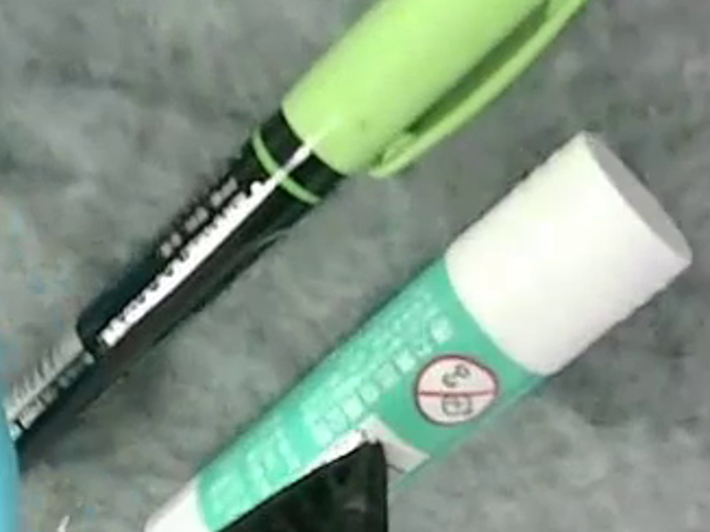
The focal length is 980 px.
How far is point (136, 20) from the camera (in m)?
0.117
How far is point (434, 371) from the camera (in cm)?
11.6
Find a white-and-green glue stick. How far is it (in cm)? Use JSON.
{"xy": [576, 247], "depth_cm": 11.0}
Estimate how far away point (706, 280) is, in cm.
12.9
